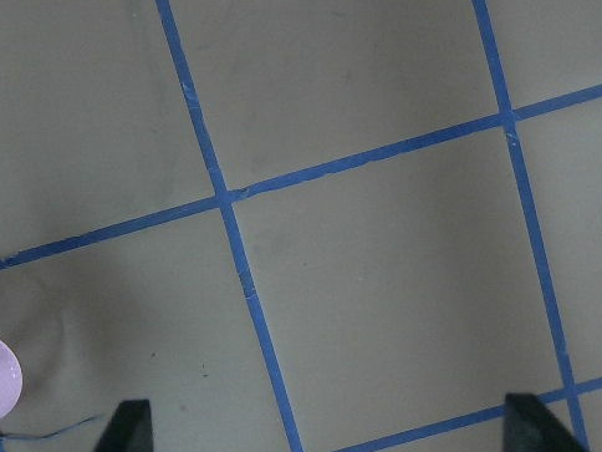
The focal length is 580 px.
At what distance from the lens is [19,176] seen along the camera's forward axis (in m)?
0.460

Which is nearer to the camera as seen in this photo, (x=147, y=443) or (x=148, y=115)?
(x=147, y=443)

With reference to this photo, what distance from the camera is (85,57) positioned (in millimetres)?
447

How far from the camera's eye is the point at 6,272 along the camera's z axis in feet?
1.549

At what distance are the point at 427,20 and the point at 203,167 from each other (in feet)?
0.697

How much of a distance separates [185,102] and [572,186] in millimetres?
321

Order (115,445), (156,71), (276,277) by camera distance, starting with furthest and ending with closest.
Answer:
(276,277) > (156,71) > (115,445)

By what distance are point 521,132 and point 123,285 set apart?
348 millimetres

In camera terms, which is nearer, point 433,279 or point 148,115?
point 148,115

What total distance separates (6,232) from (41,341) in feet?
0.316

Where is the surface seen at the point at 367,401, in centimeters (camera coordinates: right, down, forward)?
(5.6, 14.9, 50.2)

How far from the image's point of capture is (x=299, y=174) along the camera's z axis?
18.46 inches

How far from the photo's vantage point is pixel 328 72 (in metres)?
0.457

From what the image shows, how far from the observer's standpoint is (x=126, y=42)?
44.7 centimetres

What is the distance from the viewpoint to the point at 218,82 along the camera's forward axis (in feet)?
1.492

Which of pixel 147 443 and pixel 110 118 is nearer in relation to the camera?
pixel 147 443

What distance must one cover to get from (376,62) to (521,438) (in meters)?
0.366

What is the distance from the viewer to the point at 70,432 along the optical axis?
49.7 centimetres

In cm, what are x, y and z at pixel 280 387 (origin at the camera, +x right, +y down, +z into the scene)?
(-1.8, 13.7, 49.7)

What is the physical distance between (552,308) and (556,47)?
0.698ft

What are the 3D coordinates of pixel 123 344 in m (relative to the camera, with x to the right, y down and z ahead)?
(-0.149, 0.099, 0.486)

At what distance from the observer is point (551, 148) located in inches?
18.63

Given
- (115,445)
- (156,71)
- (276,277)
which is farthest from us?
(276,277)
